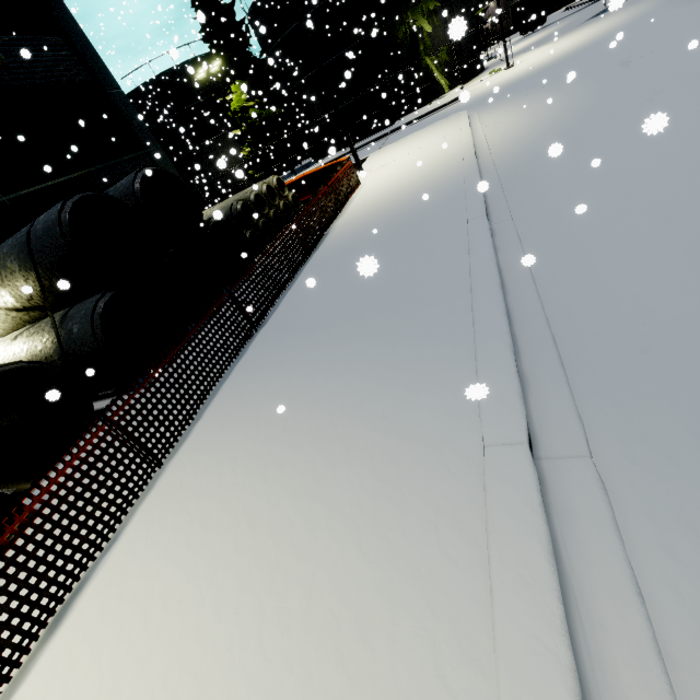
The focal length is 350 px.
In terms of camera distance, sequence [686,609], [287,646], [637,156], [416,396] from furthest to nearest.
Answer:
1. [637,156]
2. [416,396]
3. [287,646]
4. [686,609]

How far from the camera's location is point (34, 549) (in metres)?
3.36

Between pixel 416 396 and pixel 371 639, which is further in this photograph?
pixel 416 396

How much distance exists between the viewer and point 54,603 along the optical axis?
11.7 ft

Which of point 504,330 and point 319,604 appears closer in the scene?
point 319,604

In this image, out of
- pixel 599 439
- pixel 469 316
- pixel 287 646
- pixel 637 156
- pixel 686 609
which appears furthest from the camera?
pixel 637 156

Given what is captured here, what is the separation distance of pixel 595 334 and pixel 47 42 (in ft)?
68.3

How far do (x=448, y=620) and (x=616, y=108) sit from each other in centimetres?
1171

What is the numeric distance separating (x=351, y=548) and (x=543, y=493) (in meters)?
1.48

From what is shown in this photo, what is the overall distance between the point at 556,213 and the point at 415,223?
2.80m

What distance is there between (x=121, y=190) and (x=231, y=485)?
8295 mm

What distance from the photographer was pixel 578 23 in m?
29.1

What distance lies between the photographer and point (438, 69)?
28.0m

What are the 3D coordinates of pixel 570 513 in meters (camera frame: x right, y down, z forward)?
(1.52, 1.13, 2.41)

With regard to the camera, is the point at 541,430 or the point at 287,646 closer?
the point at 287,646

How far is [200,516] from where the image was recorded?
362cm

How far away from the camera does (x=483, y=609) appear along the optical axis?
2055 mm

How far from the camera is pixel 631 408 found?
9.37 ft

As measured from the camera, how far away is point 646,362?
3.10 m

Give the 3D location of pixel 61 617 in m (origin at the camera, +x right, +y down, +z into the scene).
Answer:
(-2.79, 2.59, 3.39)

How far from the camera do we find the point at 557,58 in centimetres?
1925

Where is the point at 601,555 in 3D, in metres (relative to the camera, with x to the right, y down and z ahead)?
(1.55, 1.27, 2.16)

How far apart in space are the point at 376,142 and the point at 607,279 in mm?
25799
